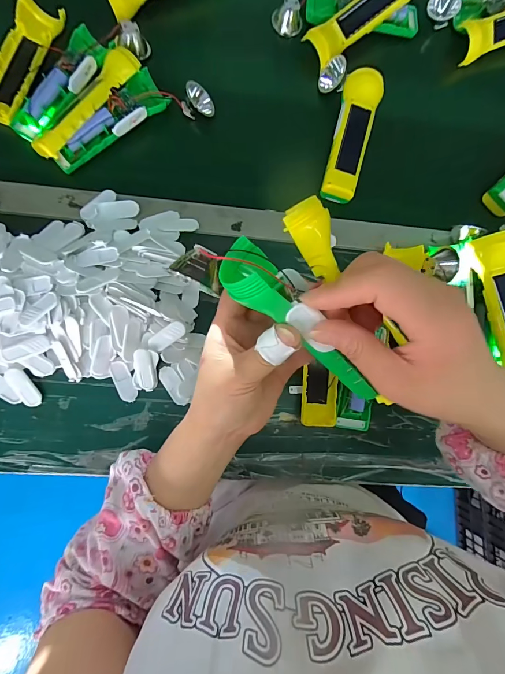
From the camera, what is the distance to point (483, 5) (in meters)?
0.507

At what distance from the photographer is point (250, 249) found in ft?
0.711

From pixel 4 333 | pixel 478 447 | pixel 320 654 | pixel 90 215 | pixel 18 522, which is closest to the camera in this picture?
pixel 320 654

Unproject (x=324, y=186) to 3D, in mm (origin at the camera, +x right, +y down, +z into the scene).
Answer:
(93, -194, 428)

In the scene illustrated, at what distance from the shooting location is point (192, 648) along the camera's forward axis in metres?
0.191

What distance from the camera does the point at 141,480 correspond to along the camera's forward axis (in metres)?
0.277

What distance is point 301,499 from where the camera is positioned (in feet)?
1.096

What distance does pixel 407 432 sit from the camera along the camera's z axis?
1.374 ft

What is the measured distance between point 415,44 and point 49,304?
656 mm

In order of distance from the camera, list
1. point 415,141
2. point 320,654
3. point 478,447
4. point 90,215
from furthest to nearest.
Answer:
1. point 415,141
2. point 90,215
3. point 478,447
4. point 320,654

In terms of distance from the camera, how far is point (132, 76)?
0.420 metres

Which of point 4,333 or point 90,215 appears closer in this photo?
point 4,333

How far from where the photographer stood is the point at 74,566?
0.960ft

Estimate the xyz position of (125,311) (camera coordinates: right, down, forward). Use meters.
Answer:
(-0.143, -0.029, 0.372)

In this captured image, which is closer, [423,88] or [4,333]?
[4,333]

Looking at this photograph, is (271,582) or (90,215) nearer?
(271,582)

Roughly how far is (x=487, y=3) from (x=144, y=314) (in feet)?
2.277

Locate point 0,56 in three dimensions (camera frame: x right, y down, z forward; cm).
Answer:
(-32.4, -36.1, 42.5)

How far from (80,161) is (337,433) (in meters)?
0.474

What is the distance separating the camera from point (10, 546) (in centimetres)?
148.1

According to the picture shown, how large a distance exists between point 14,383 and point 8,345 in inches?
1.69

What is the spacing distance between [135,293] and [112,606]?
29.1cm

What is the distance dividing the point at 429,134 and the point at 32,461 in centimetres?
76.0
